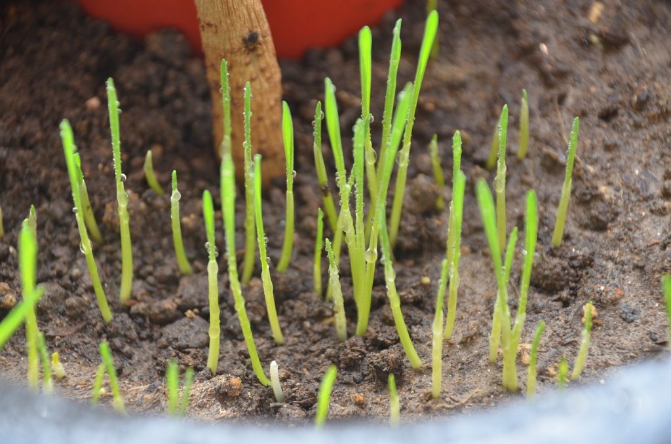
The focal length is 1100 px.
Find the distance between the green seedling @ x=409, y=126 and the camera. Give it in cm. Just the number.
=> 32.2
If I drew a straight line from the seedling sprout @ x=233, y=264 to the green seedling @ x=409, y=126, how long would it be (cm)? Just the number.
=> 6.9
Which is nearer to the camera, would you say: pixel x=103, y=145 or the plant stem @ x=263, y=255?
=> plant stem @ x=263, y=255
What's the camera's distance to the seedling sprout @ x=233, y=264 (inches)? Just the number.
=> 11.5
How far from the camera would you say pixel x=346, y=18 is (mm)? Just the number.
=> 410
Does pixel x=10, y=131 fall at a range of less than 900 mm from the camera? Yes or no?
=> yes
